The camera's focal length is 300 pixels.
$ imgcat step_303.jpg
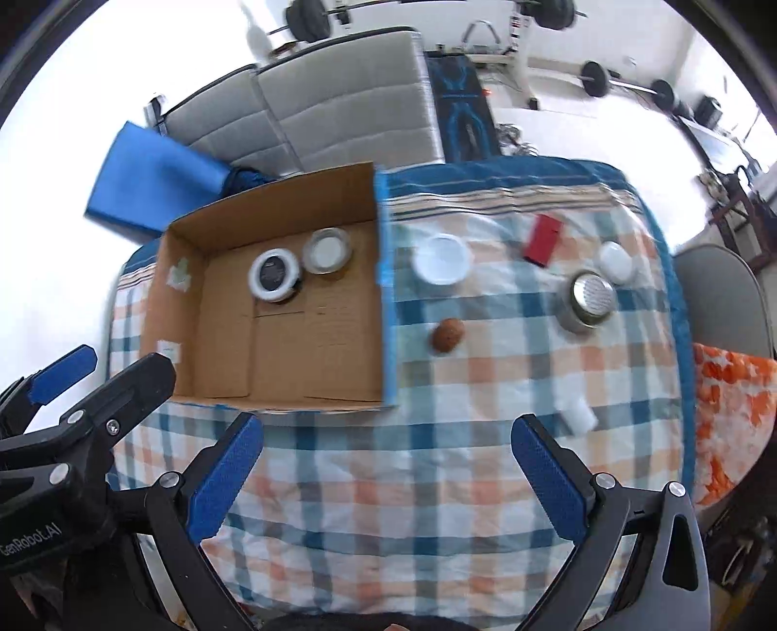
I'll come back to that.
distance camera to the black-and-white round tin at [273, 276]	354 millimeters.
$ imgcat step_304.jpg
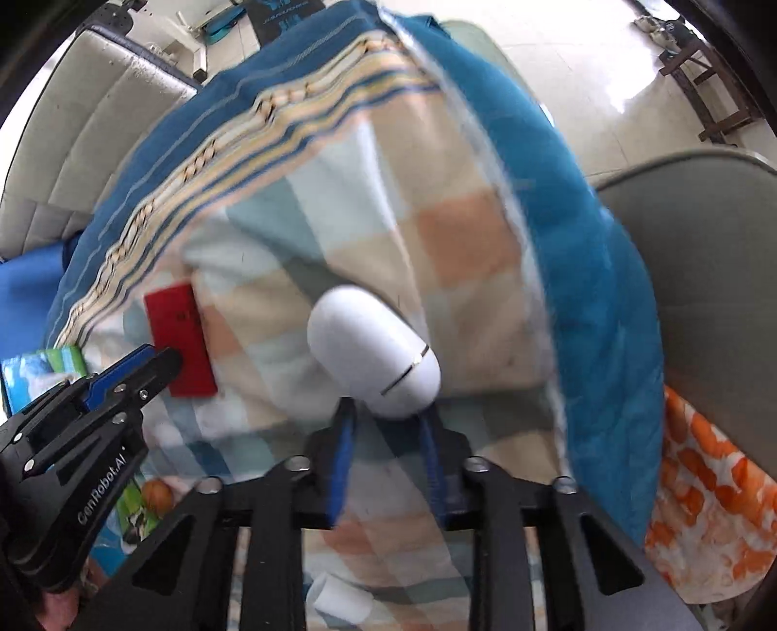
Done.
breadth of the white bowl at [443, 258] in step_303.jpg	66 millimeters.
